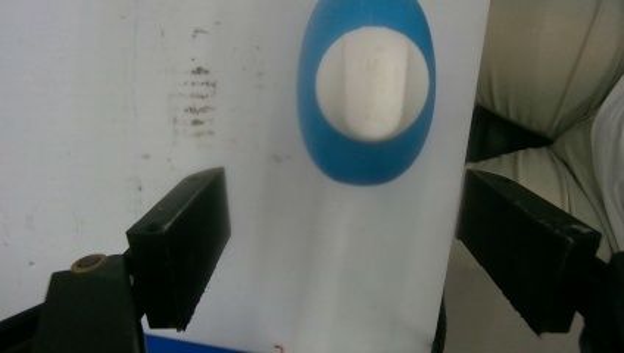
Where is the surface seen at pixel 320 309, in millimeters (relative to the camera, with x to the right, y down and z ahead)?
(7, 126, 303)

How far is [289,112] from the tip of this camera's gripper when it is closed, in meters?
0.180

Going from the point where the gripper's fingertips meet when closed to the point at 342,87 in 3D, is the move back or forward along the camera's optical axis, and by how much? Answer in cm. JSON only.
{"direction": "back", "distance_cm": 2.7}

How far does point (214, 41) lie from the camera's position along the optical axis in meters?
0.278

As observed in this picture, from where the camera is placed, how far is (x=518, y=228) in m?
0.076

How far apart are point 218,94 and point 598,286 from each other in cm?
27.9

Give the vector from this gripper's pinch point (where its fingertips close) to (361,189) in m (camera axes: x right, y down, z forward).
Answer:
(0.034, 0.003, 0.171)

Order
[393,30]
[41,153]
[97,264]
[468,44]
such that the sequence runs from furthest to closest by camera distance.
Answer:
[41,153], [468,44], [393,30], [97,264]

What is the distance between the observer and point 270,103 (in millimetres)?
281

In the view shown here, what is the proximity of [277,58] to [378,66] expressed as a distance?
21.0 cm

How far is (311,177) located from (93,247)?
23.1cm

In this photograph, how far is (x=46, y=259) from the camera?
0.323 metres

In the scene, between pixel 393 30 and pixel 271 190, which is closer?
pixel 393 30

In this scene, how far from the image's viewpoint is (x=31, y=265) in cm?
32.6

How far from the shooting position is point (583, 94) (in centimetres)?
36.9

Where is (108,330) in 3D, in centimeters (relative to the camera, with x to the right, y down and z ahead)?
(-3.3, 2.5, 5.1)

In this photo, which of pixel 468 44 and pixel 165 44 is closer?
pixel 468 44

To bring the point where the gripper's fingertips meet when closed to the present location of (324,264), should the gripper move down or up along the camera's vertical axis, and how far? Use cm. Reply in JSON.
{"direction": "down", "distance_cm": 7.4}

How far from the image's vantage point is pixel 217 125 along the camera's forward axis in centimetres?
28.8

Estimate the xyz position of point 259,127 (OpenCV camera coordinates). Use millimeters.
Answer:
(-47, -44, 285)

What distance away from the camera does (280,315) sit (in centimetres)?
30.7

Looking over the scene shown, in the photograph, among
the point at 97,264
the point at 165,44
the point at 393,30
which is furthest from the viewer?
the point at 165,44

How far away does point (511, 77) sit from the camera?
0.390 m

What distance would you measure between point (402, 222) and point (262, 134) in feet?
0.484

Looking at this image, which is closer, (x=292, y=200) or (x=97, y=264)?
(x=97, y=264)

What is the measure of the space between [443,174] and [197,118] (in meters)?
0.224

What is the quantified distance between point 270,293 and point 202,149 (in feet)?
0.492
